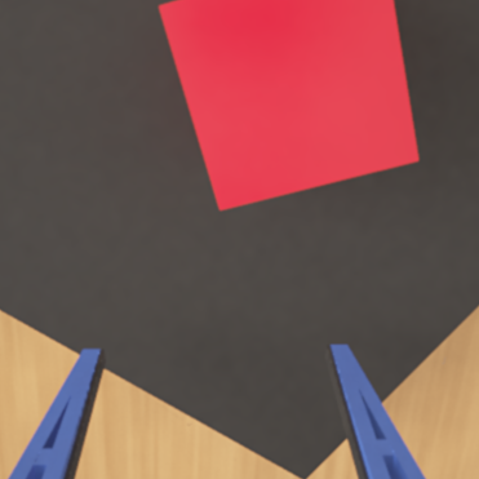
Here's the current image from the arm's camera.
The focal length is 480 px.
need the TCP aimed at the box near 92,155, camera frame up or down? up
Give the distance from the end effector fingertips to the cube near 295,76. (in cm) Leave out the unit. 7.2
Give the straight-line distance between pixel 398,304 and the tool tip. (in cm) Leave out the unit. 5.1
